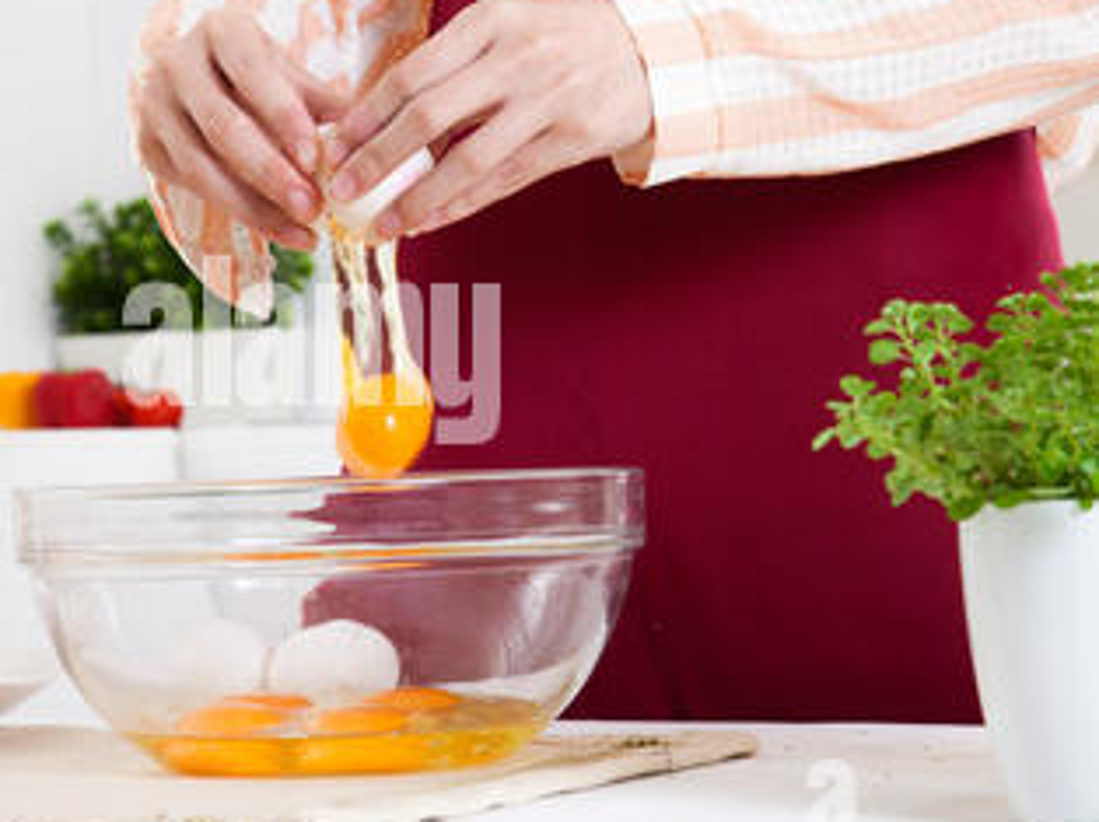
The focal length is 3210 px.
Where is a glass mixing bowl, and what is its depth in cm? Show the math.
Position in the image: (334, 610)
Edge pixels: (47, 624), (621, 596)
Apparent size = sqrt((621 - 47)**2 + (624 - 596)**2) = 575 px
Actual size ~ 19.9 cm
Depth = focal length * actual size / apparent size = 3210 * 19.9 / 575 = 111.1 cm
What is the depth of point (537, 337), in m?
1.48
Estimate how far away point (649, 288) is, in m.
1.45
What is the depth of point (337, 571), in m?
1.10
